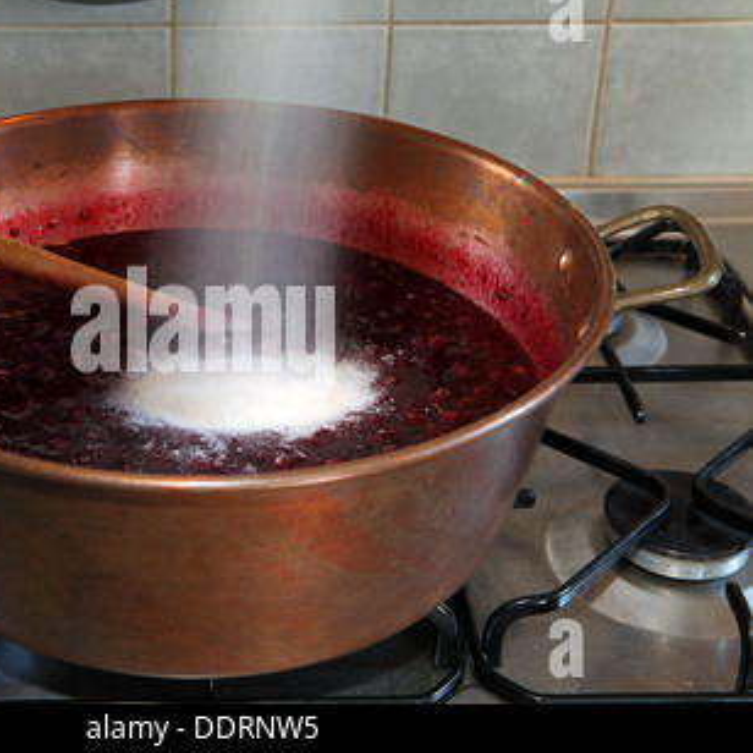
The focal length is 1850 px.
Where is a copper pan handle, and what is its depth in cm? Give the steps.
Position in the image: (697, 245)
Opposite edges: (609, 221), (715, 284)
Apparent size = √((715 - 609)² + (284 - 221)²) = 123 px
Physical size ≈ 5.7 cm
Distance = focal length · physical size / apparent size = 1850 · 5.7 / 123 = 85.7 cm
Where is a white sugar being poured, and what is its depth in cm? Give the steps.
Position in the image: (248, 399)
Opposite edges: (118, 402), (372, 397)
Apparent size = √((372 - 118)² + (402 - 397)²) = 254 px
Physical size ≈ 12.1 cm
Distance = focal length · physical size / apparent size = 1850 · 12.1 / 254 = 88.1 cm
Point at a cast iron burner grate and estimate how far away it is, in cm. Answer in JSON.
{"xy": [323, 680], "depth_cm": 83.6}
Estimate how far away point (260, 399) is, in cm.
88.1
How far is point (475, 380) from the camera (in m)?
0.914
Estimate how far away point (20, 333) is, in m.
0.954
